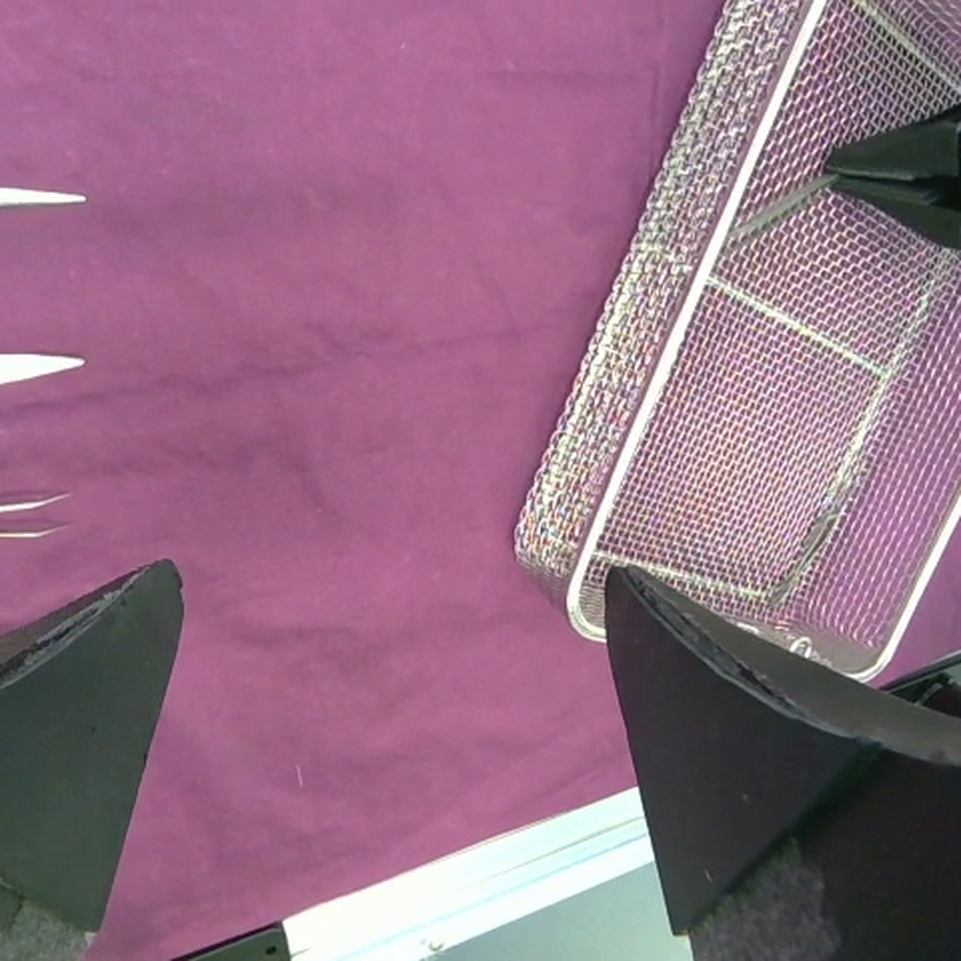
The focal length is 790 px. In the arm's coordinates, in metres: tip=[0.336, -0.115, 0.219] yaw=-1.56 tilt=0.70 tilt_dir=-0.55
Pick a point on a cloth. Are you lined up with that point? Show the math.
Cloth: at (331, 271)
Going straight down, the gripper lands at: (222, 395)
Offset right in the picture ~ 0.048 m
Offset up in the picture ~ 0.048 m
Picture right, in the arm's axes = (cos(yaw), sin(yaw)) = (cos(-1.56), sin(-1.56)) = (0.011, -1.000)
Picture up, in the arm's axes = (-sin(yaw), cos(yaw)) = (1.000, 0.011)
Move = offset right * picture right + offset up * picture up = 0.048 * (0.011, -1.000) + 0.048 * (1.000, 0.011) = (0.049, -0.047) m
Target = tip + move = (0.336, -0.115) + (0.049, -0.047) = (0.385, -0.162) m
Length of the move = sqrt(0.049**2 + (-0.047)**2) = 0.068 m
Lined up (within 0.02 m)? 0.068 >= 0.02, so no
